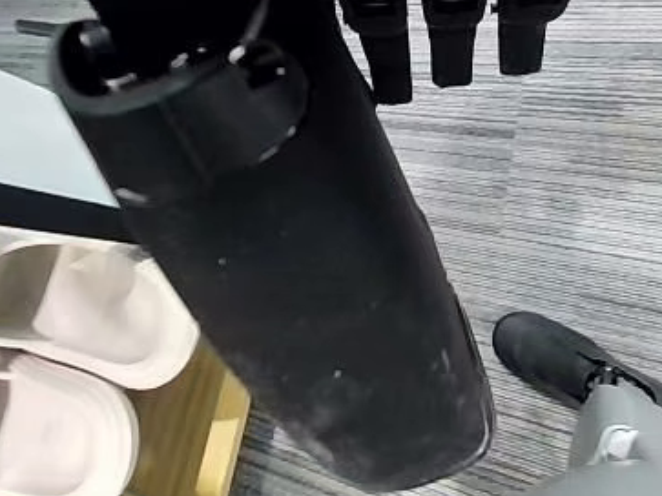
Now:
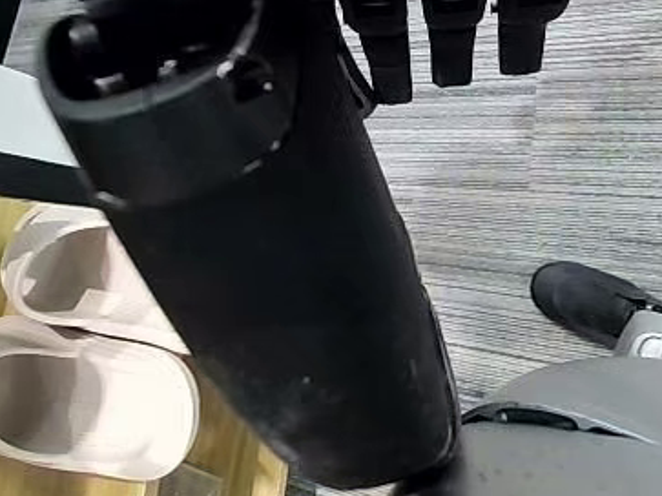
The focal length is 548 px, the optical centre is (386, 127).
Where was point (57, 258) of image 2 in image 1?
[2, 272]
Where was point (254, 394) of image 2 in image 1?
on the gripper
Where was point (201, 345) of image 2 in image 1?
on the gripper
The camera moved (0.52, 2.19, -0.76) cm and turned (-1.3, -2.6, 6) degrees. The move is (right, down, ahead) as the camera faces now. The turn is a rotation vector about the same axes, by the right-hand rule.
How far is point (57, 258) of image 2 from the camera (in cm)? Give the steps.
Same point in image 1: (2, 272)
Lens distortion: small
Corrected for the turn = (2, 272) rotated by (1.3, 2.6, -6) degrees = (56, 291)
Parallax in y = 291 - 258 = 33 px
Pixels from centre = 291 - 127 = 164 px
Depth = (focal length * move down - pixels from centre * move ahead) / parallax = (548 * 2.19 - 164 * (-0.76)) / 33 = (1200.12 - (-124.64)) / 33 = 1324.76 / 33 = 40.1 cm
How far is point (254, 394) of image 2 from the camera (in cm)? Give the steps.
Same point in image 1: it moves with the camera, so can't triangulate
Depth by eye ≈ 8.1 cm
